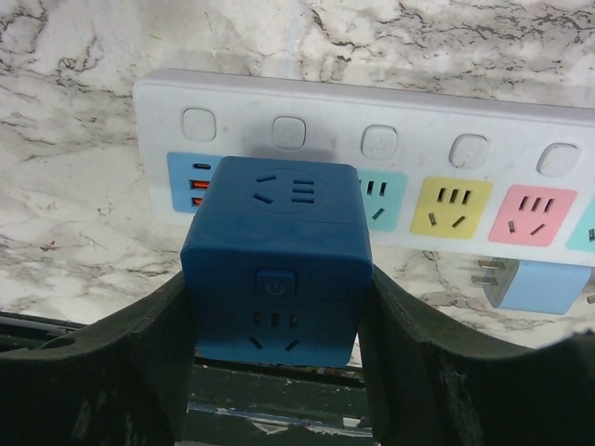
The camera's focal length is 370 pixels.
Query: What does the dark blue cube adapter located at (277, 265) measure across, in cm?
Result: approx. 5.9cm
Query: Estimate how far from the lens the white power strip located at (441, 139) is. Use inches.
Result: approx. 6.5in
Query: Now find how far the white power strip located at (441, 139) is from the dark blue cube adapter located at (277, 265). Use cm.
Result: approx. 10.2cm
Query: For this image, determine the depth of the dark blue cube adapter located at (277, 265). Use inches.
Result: approx. 4.5in
